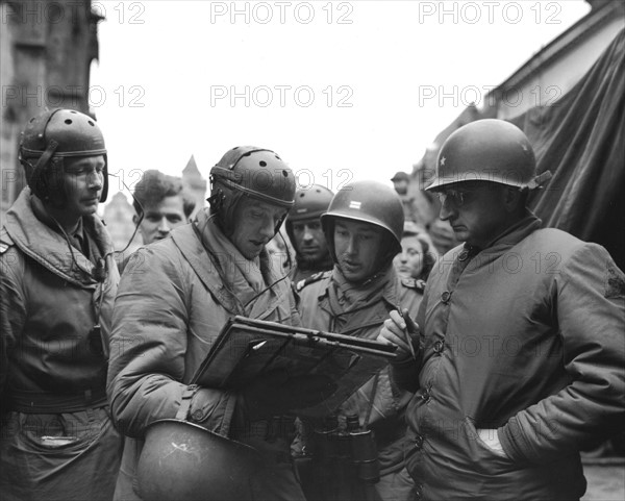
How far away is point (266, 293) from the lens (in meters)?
3.35

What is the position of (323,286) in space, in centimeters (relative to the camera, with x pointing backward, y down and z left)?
(-465, 25, -7)

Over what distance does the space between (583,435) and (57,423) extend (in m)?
2.64

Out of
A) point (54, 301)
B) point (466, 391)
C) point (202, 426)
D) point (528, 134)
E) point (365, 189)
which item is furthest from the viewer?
point (528, 134)

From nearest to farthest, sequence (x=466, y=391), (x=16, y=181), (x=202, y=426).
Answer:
(x=202, y=426) → (x=466, y=391) → (x=16, y=181)

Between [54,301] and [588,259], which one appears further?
[54,301]

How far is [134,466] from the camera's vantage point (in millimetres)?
2998

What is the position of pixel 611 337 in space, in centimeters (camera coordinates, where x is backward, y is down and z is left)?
(-279, 36, -123)

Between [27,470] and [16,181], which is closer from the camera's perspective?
[27,470]

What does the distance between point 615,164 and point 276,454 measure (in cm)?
313

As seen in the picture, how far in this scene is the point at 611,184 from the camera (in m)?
4.75

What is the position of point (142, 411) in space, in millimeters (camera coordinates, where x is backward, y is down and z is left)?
(-2699, 640, 675)

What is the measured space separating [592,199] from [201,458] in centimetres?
356

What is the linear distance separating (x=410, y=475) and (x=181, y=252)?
5.30 feet

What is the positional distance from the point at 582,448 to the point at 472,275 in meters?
0.91

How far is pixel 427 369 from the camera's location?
3357 mm

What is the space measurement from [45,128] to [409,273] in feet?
12.1

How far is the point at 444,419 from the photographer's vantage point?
313cm

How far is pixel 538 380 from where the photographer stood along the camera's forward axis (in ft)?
9.91

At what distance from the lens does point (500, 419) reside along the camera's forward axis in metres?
3.04

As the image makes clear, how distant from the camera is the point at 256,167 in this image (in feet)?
10.8

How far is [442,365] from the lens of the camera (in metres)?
3.24

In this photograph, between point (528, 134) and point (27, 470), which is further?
point (528, 134)
